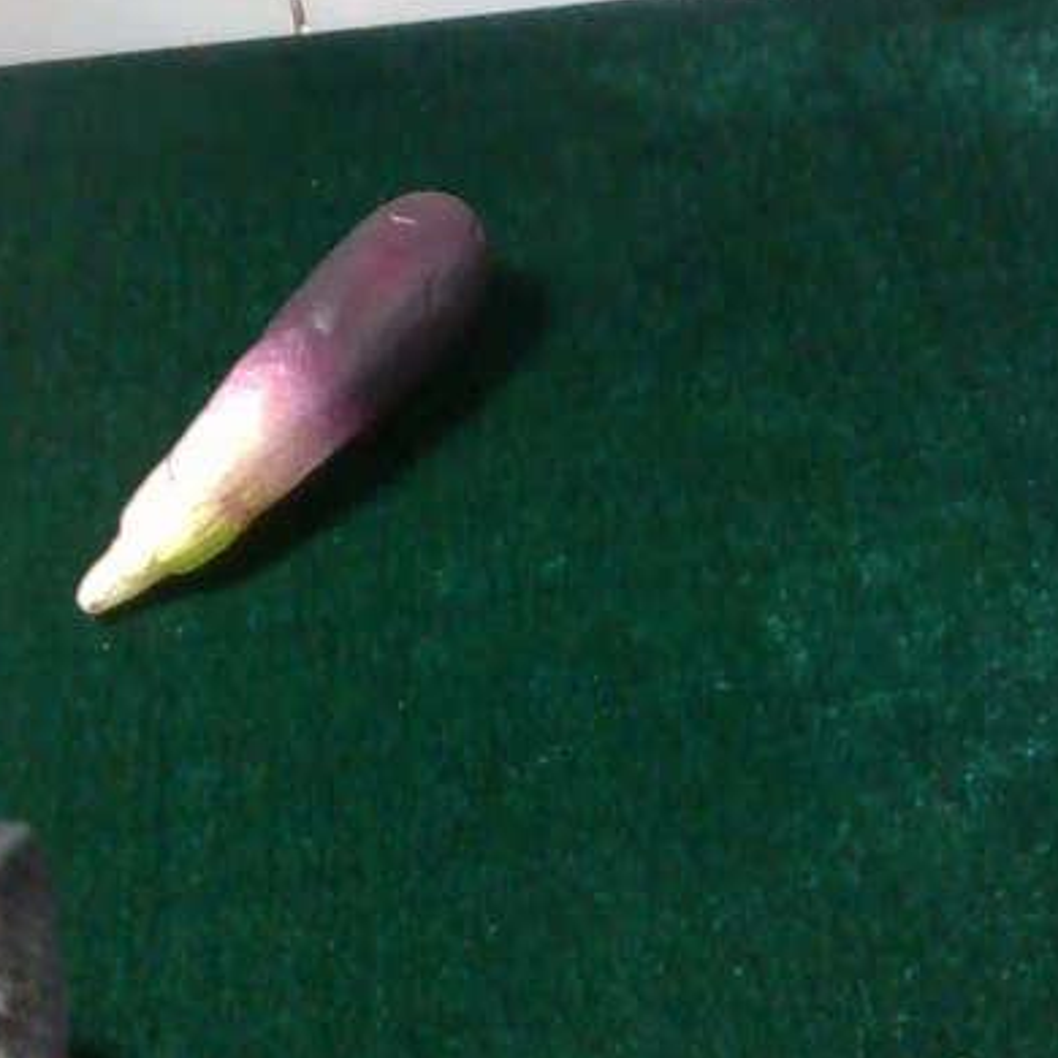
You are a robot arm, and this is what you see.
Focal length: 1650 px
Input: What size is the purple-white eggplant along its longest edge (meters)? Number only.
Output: 0.165
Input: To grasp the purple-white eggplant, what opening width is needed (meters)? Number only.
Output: 0.038
